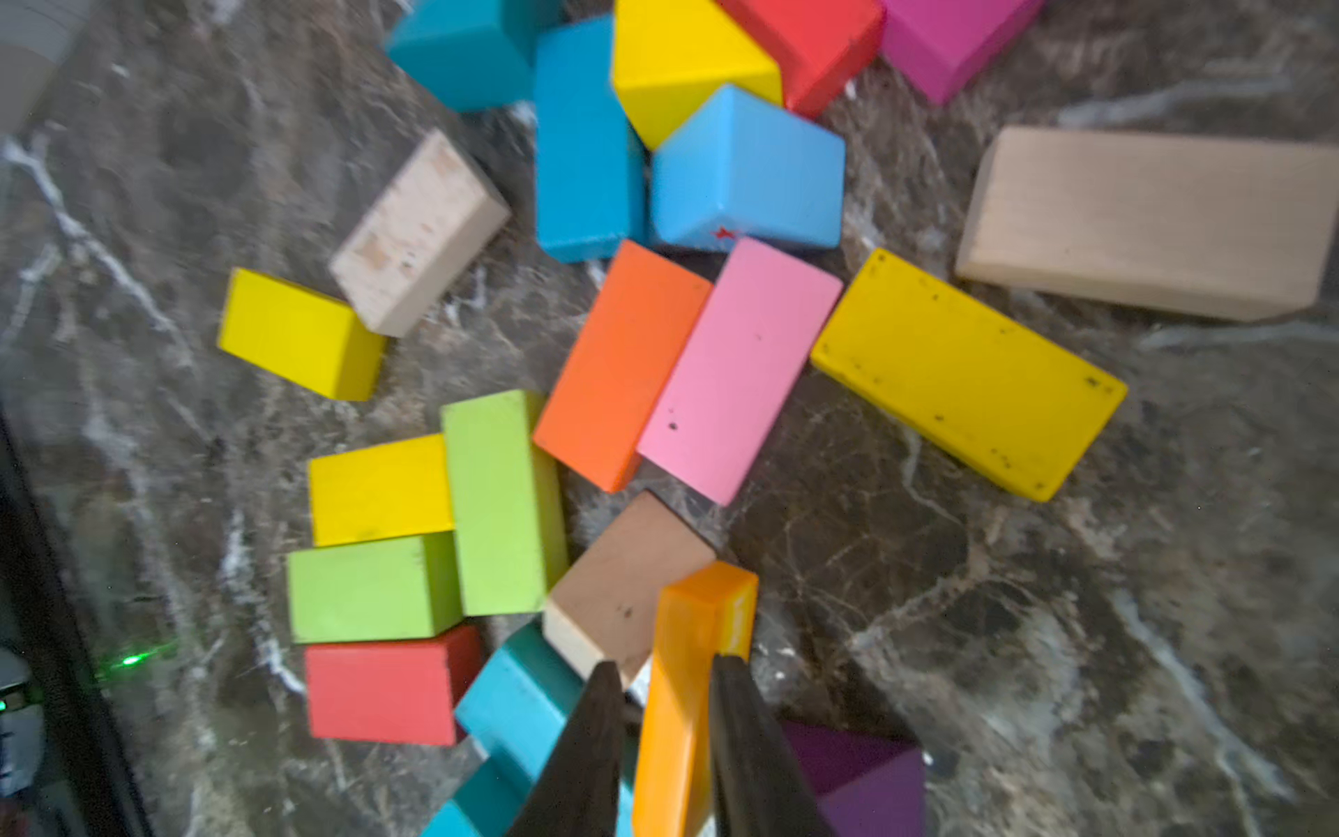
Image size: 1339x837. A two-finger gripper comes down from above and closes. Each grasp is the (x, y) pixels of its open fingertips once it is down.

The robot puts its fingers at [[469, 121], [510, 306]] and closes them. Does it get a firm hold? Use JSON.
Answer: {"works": false, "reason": "slips"}

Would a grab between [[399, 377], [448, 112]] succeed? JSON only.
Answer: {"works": false, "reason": "blocked"}

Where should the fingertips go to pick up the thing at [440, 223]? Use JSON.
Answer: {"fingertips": [[372, 177], [448, 368]]}

